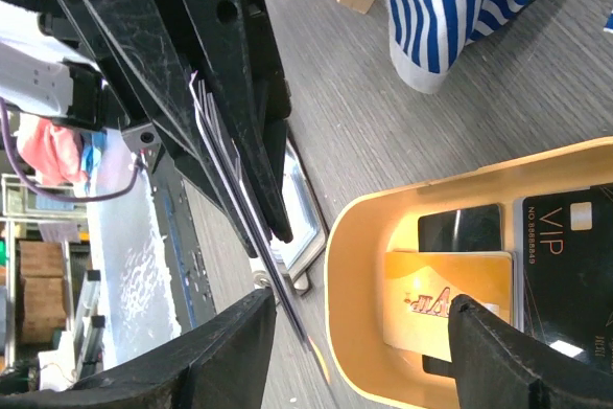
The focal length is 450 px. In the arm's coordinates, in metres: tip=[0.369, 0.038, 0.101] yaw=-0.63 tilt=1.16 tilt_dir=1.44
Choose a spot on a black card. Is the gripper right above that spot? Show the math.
Black card: pixel (590, 251)
Spot straight below the gripper: (498, 296)
Gap right in the picture ≈ 0.042 m
Gap up in the picture ≈ 0.019 m
Picture right, in the arm's axes = (cos(yaw), sin(yaw)) = (cos(-0.63), sin(-0.63)) = (0.808, -0.589)
Picture up, in the arm's axes = (-sin(yaw), cos(yaw)) = (0.589, 0.808)
Move = gap right × picture right + gap up × picture up = 0.042 × (0.808, -0.589) + 0.019 × (0.589, 0.808) = (0.045, -0.009) m
Target = tip + move = (0.369, 0.038) + (0.045, -0.009) = (0.414, 0.029) m
Distance to move = √(0.045² + (-0.009)²) = 0.046 m
Lined up (within 0.02 m)? 0.046 ≥ 0.02, so no
